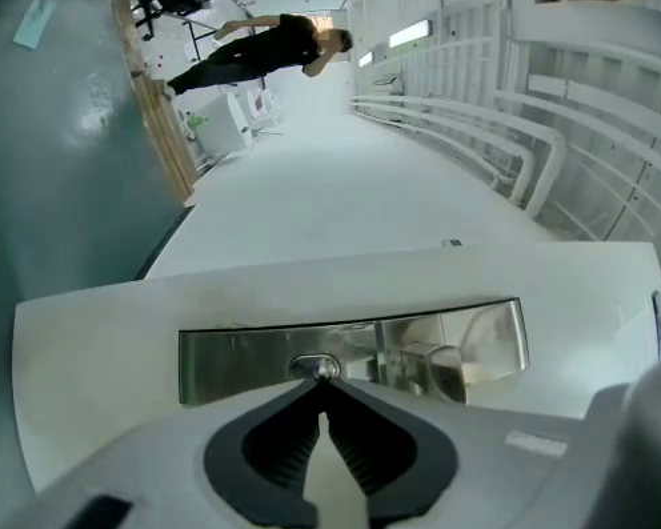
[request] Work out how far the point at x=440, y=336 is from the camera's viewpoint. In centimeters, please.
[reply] 15.4 centimeters
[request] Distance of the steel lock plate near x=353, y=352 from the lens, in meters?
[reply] 0.150 meters
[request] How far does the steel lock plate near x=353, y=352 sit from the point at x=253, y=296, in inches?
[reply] 3.9 inches
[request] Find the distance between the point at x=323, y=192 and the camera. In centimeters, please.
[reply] 133.4 centimeters
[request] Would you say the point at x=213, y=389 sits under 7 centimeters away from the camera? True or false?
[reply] False
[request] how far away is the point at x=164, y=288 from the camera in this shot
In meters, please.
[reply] 0.175 meters
